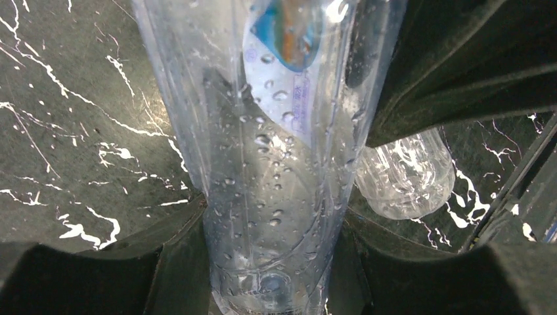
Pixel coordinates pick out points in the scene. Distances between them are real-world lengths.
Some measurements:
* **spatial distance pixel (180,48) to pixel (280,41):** 0.024 metres
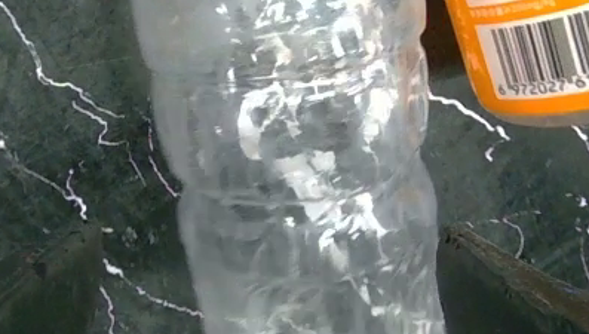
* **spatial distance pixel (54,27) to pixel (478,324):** 0.119 metres
